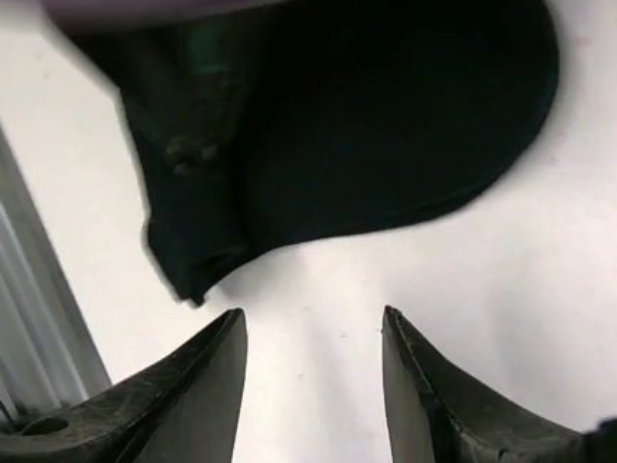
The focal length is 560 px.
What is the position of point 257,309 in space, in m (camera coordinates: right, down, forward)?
(-0.022, 0.033, 0.241)

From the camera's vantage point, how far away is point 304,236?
224 mm

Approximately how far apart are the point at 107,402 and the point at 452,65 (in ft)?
0.516

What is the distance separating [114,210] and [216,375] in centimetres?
15.8

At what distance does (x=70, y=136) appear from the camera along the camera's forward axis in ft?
0.816

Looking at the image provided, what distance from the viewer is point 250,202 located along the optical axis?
0.224 m

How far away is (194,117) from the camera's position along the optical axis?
0.187 metres

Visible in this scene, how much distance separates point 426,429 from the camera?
0.248ft

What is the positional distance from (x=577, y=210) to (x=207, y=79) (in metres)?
0.133

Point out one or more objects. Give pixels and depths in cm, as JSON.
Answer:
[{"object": "black sock", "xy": [363, 115], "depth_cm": 20.6}]

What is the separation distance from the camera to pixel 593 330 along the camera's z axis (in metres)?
0.201

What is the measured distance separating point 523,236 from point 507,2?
0.080 meters

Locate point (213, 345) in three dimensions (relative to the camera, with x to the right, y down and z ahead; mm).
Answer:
(-19, 23, 115)

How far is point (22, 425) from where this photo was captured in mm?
293

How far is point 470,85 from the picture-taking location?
193 millimetres

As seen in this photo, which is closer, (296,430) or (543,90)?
(543,90)

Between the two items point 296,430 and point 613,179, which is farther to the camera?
point 296,430

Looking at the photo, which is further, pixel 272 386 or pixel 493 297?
pixel 272 386
